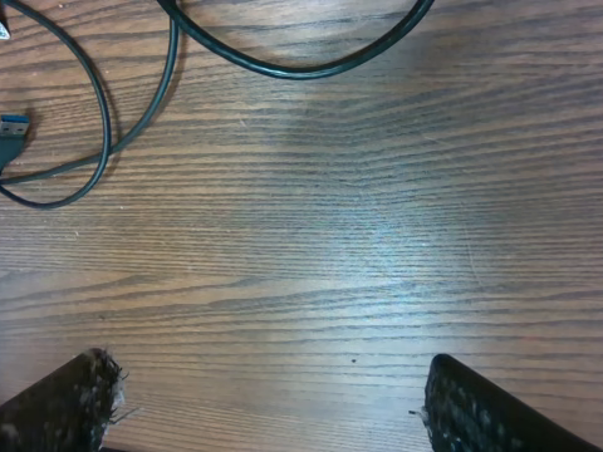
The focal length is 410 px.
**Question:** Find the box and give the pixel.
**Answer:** no box in this image

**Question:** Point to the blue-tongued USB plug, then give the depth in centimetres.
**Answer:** x=6, y=129, 20cm

